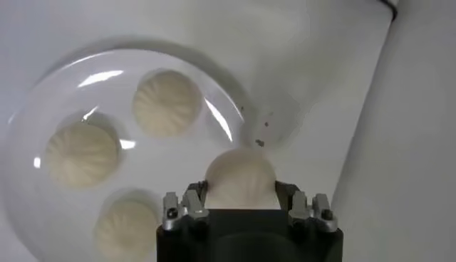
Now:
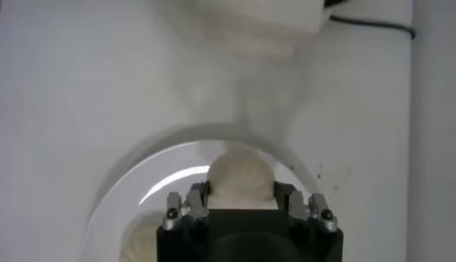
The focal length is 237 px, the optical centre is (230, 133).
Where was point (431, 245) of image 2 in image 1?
[346, 210]
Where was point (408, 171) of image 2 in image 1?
[349, 144]
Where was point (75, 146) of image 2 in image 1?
[25, 26]
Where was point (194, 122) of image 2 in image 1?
[156, 38]
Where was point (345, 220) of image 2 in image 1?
[278, 172]
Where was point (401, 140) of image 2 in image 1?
[351, 114]
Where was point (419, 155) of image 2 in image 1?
[362, 132]
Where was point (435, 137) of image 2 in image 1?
[380, 116]
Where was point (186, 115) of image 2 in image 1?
[149, 29]
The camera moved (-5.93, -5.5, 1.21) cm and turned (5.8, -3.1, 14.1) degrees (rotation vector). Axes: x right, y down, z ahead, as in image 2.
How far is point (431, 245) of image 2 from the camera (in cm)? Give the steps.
In image 1: (346, 210)
Lens distortion: small
With the camera's turn undone = (346, 210) rotated by (-5.8, 3.1, -14.1) degrees = (386, 205)
Disparity in x = 386 - 431 = -45 px
Pixels from centre = 386 - 230 = 156 px
Depth = (focal length × move right - pixels from centre × move ahead) / disparity = (237 × (-5.93) - 156 × 1.21) / (-45) = (-1405.41 - 188.76) / (-45) = -1594.17 / (-45) = 35.4 cm
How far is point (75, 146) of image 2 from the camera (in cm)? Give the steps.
In image 1: (25, 26)
Lens distortion: small
With the camera's turn undone = (25, 26) rotated by (-5.8, 3.1, -14.1) degrees = (36, 104)
Disparity in y = 104 - 146 = -42 px
Pixels from centre = 104 - 133 = -29 px
Depth = (focal length × move down - pixels from centre × move ahead) / disparity = (237 × (-5.5) - (-29) × 1.21) / (-42) = (-1303.5 - (-35.09)) / (-42) = -1268.41 / (-42) = 30.2 cm
